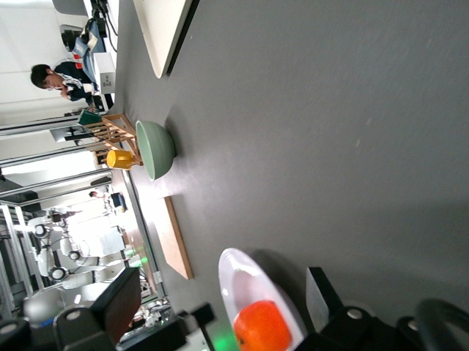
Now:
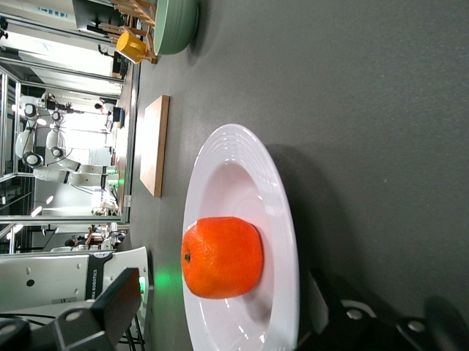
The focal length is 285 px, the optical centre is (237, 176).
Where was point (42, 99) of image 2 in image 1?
[48, 216]
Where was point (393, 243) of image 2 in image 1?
hidden
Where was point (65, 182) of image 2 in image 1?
[94, 282]
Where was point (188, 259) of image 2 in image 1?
[243, 343]
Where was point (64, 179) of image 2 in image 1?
[92, 280]
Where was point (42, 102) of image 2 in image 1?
[49, 218]
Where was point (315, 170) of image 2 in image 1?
[294, 268]
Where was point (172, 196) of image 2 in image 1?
[204, 276]
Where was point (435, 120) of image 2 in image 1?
[333, 248]
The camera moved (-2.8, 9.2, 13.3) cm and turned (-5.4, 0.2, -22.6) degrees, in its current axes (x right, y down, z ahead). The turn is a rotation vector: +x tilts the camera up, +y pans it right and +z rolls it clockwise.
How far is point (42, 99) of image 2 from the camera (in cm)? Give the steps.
Match in image 1: (48, 216)
Lens distortion: small
Corrected for the turn = (48, 216) rotated by (5.4, -0.2, 22.6) degrees = (50, 114)
Parallax in y = 114 - 99 = 15 px
Pixels from centre = 114 - 176 = -62 px
Depth = (focal length * move down - pixels from centre * move ahead) / parallax = (285 * 9.2 - (-62) * 13.3) / 15 = (2622 - (-824.6)) / 15 = 3446.6 / 15 = 229.8 cm
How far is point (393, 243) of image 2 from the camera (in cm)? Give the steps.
Match in image 1: hidden, so can't triangulate
Estimated depth ≈ 13.4 cm
